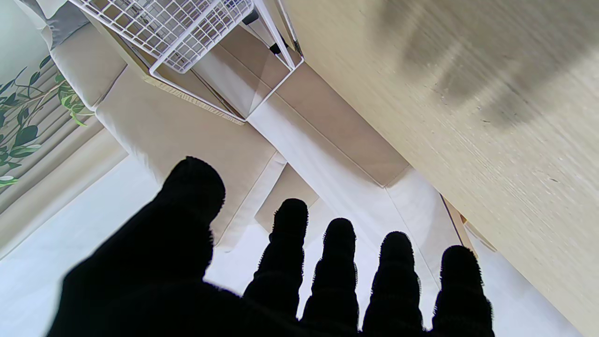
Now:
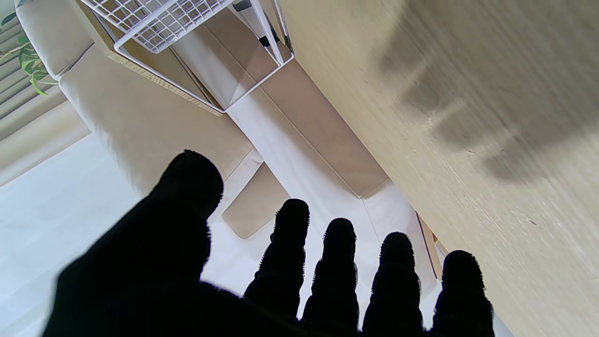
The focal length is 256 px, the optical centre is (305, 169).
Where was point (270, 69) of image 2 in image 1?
[283, 75]
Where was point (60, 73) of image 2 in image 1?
[95, 104]
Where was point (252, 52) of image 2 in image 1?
[264, 61]
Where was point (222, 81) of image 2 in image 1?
[240, 92]
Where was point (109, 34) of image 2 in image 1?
[143, 61]
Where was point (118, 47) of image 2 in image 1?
[152, 72]
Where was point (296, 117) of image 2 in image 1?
[313, 117]
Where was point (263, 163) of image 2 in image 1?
[287, 164]
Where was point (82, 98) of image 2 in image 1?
[118, 124]
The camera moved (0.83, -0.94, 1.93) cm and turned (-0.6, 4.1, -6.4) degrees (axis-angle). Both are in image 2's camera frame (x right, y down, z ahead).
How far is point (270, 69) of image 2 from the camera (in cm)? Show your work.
Same point in image 1: (283, 75)
Lens distortion: small
Corrected for the turn = (283, 75) rotated by (0.6, -4.1, 6.4) degrees = (275, 68)
Shift in x = 275 − 270 = 5 px, too small to triangulate
Estimated depth ≈ 47.7 cm
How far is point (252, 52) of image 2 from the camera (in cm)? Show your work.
Same point in image 1: (264, 61)
Lens distortion: small
Corrected for the turn = (264, 61) rotated by (0.6, -4.1, 6.4) degrees = (258, 51)
Shift in x = 258 − 252 = 6 px, too small to triangulate
Estimated depth ≈ 47.8 cm
